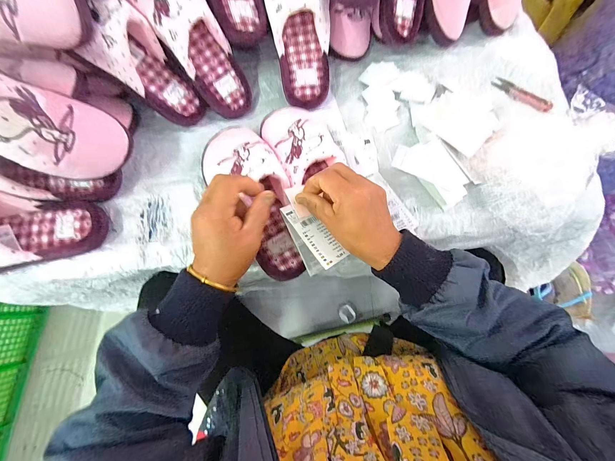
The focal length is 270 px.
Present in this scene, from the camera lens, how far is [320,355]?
13.95 inches

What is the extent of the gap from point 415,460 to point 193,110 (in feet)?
1.637

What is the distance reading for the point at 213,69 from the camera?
1.387ft

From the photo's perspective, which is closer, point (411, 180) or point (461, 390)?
point (461, 390)

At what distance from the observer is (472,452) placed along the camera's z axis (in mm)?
177

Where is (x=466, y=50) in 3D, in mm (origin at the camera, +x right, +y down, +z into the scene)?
(291, -329, 493)

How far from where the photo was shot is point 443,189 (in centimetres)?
40.5

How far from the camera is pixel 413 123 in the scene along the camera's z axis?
0.455 meters

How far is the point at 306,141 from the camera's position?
0.380 m

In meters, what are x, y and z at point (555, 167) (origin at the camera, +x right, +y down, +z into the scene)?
(0.361, -0.092, 0.392)

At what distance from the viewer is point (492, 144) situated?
1.366 feet

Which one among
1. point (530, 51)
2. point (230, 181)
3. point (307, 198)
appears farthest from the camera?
point (530, 51)

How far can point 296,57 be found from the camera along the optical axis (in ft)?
1.425

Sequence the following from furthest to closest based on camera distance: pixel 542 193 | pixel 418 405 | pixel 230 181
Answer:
pixel 542 193
pixel 230 181
pixel 418 405

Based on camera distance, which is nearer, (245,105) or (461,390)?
(461,390)

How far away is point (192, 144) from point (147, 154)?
0.071 meters

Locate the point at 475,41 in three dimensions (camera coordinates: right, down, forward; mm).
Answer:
(310, -351, 499)

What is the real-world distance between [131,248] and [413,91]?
0.514 m

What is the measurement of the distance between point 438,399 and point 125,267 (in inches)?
16.15

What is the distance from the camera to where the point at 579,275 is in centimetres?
73.1

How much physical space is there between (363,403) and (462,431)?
0.277ft

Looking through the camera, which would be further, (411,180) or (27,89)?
(411,180)

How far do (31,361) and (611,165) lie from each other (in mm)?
1813
